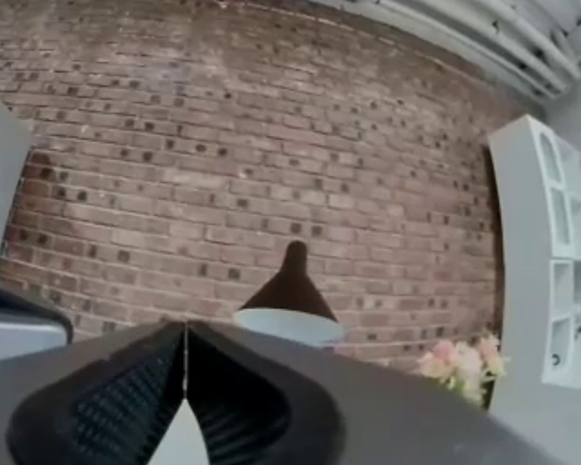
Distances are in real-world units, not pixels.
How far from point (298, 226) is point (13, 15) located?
5.597 feet

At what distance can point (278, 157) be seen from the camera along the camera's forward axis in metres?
1.002

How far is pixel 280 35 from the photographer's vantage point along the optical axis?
110.1 centimetres

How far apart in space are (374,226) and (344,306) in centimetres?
32.3

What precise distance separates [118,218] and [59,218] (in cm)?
21.3

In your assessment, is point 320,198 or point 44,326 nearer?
point 44,326

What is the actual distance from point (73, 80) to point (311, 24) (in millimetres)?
1178

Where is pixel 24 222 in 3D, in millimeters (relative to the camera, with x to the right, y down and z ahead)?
(-857, 9, 627)

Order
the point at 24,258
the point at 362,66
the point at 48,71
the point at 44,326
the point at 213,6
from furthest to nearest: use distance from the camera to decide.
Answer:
the point at 362,66
the point at 213,6
the point at 48,71
the point at 24,258
the point at 44,326

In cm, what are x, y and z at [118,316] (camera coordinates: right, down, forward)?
(-50.6, 28.9, 74.0)

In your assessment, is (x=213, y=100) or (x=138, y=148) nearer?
(x=138, y=148)

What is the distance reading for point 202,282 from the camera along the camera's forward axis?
0.852 m

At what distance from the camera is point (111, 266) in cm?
74.2

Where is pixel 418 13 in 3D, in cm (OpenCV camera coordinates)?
(84.3, -117.3, 132.3)

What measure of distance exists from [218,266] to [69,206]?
1.781 feet

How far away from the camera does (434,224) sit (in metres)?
1.249

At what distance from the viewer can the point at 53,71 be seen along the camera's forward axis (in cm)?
68.3

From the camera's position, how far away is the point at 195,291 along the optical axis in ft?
2.760

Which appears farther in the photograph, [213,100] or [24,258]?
[213,100]

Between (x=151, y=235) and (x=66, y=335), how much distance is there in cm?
74.0

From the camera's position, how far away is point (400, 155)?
1230 millimetres

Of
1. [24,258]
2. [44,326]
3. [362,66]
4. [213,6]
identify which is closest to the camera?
[44,326]

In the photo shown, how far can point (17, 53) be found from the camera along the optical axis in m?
0.611
